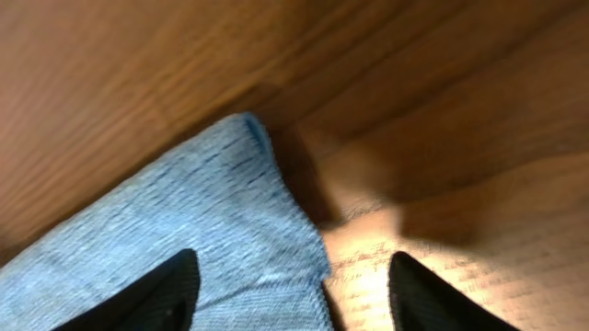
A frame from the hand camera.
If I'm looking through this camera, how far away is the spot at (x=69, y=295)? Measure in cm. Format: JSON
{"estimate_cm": 17.1}
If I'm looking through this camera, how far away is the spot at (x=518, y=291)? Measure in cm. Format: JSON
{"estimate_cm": 9.4}
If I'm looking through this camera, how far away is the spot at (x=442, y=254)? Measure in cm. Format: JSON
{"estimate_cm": 10.1}
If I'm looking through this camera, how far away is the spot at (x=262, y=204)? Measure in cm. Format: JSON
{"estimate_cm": 11.5}
